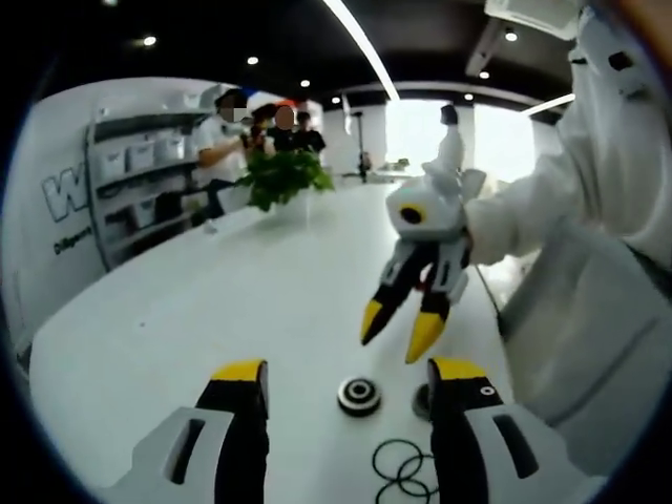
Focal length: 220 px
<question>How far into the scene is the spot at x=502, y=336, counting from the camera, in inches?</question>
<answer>10 in</answer>
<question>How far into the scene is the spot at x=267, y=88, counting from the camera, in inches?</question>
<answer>110 in</answer>
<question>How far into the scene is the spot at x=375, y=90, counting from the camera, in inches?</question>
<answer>162 in</answer>
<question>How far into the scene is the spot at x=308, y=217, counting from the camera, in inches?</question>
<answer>34 in</answer>
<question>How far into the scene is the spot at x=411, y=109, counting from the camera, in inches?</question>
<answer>159 in</answer>
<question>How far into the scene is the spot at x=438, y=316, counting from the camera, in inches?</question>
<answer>7 in</answer>
